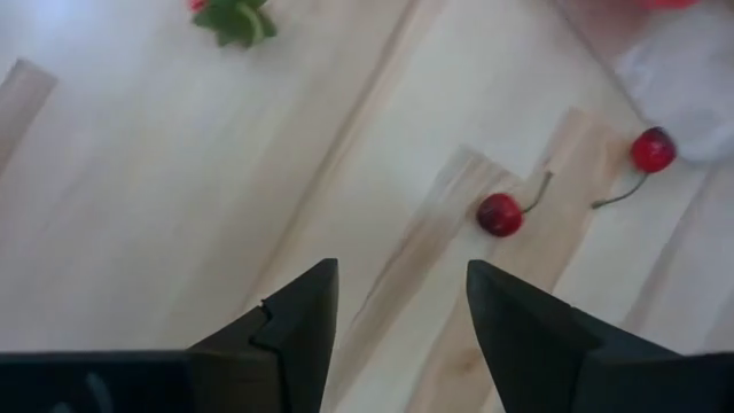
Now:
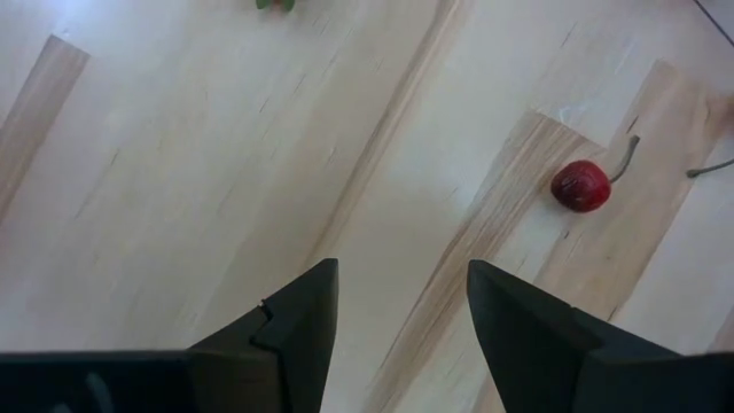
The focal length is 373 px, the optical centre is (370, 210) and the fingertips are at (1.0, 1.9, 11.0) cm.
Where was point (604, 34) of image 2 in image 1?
[526, 83]
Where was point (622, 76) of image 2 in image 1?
[539, 119]
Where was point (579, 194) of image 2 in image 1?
[497, 222]
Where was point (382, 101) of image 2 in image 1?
[332, 131]
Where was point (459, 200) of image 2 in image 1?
[400, 220]
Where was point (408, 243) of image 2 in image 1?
[357, 253]
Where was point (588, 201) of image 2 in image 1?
[506, 228]
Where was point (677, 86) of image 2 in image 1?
[584, 131]
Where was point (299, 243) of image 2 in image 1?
[263, 246]
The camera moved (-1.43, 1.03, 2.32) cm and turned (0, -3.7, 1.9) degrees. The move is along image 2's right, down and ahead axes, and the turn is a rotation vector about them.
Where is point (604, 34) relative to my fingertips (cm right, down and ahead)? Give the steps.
In image 1: (526, 83)
Lens distortion: small
Without the rotation = (526, 83) rotated by (0, 3.7, -1.9) degrees = (551, 74)
Parallax in x = 551 − 604 = -53 px
Pixels from centre = 551 − 370 = 181 px
Depth = (focal length × move right − pixels from centre × move ahead) / parallax = (373 × (-1.43) − 181 × 2.32) / (-53) = (-533.39 − 419.92) / (-53) = -953.31 / (-53) = 18.0 cm
Right of the camera ≈ 11.5 cm
Down from the camera ≈ -8.6 cm
Offset = (right, down, depth) − fingertips = (11.5, -8.6, 18.0) − (1.0, 1.9, 11.0) = (10.5, -10.5, 7.0) cm
Between the fingers? no
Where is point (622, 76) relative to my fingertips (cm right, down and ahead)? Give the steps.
In image 1: (539, 119)
Lens distortion: small
Without the rotation = (539, 119) rotated by (0, 3.7, -1.9) degrees = (566, 110)
Parallax in x = 566 − 622 = -56 px
Pixels from centre = 566 − 370 = 196 px
Depth = (focal length × move right − pixels from centre × move ahead) / parallax = (373 × (-1.43) − 196 × 2.32) / (-56) = (-533.39 − 454.72) / (-56) = -988.11 / (-56) = 17.6 cm
Right of the camera ≈ 12.1 cm
Down from the camera ≈ -6.4 cm
Offset = (right, down, depth) − fingertips = (12.1, -6.4, 17.6) − (1.0, 1.9, 11.0) = (11.1, -8.3, 6.6) cm
Between the fingers? no
